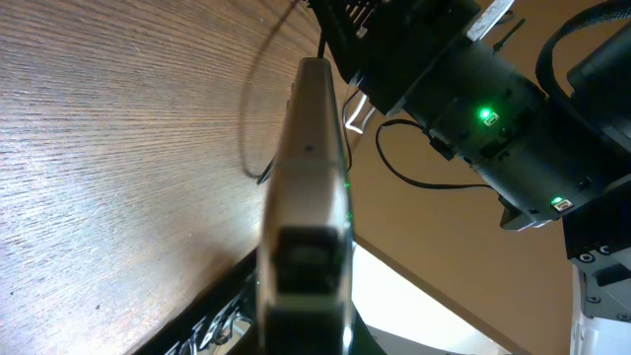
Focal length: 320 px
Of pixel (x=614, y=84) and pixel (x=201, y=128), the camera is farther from pixel (x=201, y=128).
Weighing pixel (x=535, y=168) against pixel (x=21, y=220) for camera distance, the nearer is pixel (x=21, y=220).
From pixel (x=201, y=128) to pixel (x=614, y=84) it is 8.4 inches.
